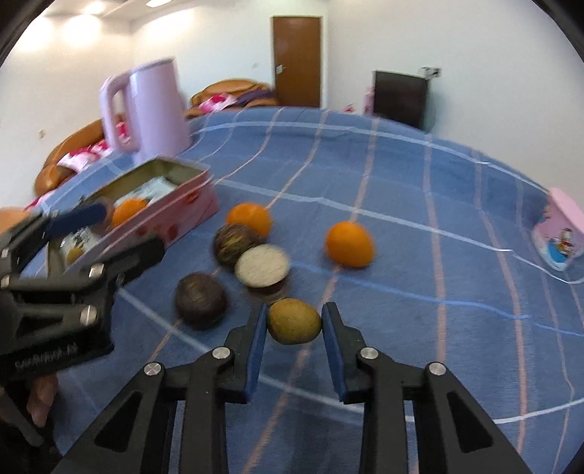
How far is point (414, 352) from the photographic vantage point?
0.121 meters

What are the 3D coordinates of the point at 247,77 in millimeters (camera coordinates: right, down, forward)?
(-786, -2822, 3326)

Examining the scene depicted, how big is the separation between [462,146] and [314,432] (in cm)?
41.9

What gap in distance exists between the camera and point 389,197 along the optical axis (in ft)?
0.851

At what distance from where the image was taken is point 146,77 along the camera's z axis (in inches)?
11.18

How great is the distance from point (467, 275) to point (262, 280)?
17.9 cm

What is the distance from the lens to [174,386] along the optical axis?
0.058 meters

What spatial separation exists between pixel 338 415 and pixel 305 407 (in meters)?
0.020

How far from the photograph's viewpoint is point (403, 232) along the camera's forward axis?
8.33 inches

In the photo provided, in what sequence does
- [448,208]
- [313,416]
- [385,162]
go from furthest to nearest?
[385,162], [448,208], [313,416]

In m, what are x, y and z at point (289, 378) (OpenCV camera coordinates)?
(-0.001, 0.082, 0.116)

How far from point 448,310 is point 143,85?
1.765ft

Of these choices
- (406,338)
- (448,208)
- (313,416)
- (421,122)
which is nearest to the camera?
(313,416)

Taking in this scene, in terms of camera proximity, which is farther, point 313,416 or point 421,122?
point 421,122

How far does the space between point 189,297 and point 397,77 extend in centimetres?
190.3

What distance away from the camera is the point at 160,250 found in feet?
0.375

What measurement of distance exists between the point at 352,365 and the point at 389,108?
6.488ft

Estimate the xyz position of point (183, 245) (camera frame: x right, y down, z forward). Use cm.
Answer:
(-10.5, 0.7, 20.6)

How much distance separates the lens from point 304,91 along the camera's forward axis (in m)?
3.670

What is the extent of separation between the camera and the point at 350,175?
29.9cm

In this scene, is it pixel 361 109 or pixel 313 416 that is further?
pixel 361 109

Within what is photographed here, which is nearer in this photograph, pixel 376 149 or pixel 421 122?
pixel 376 149

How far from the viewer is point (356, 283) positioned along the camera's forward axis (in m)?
0.168
